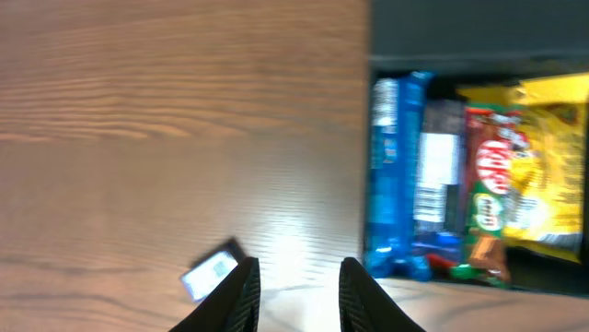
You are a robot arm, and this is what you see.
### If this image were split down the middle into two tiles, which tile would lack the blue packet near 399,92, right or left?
left

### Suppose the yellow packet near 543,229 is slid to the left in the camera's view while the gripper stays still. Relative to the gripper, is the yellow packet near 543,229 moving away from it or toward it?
toward it

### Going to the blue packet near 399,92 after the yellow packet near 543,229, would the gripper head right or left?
left

